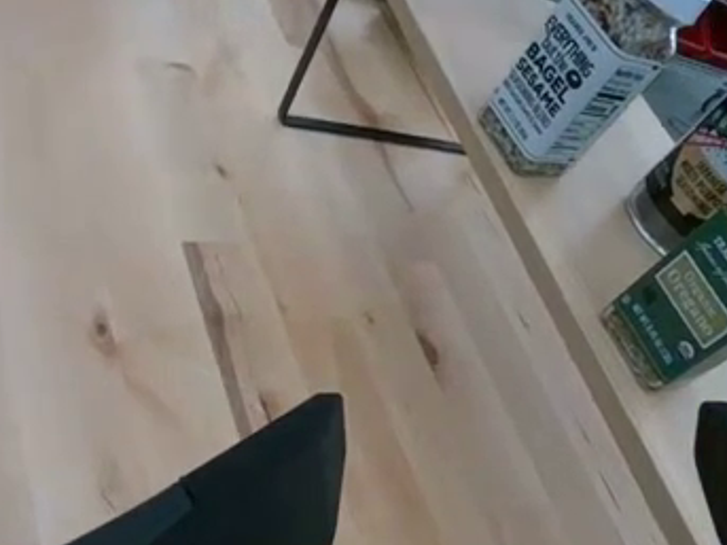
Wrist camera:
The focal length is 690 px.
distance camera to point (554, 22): 29.9 cm.
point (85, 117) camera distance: 43.3 cm.
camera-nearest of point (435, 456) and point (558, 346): Point (435, 456).
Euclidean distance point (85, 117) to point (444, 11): 21.8 cm.
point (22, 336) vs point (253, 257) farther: Point (253, 257).
